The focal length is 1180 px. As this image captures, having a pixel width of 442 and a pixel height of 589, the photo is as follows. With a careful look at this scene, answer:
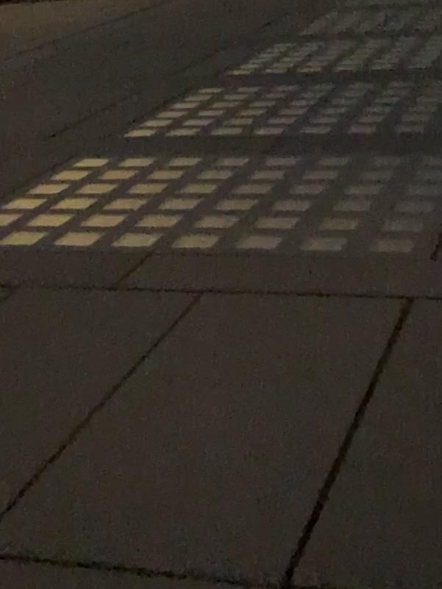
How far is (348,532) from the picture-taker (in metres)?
2.65

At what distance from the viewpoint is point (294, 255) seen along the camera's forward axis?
4.52 m

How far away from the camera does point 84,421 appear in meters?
3.32

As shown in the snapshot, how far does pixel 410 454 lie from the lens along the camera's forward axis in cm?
296

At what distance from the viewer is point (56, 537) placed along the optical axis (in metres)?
2.75

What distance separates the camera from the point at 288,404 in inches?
130

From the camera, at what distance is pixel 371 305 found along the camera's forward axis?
395 cm
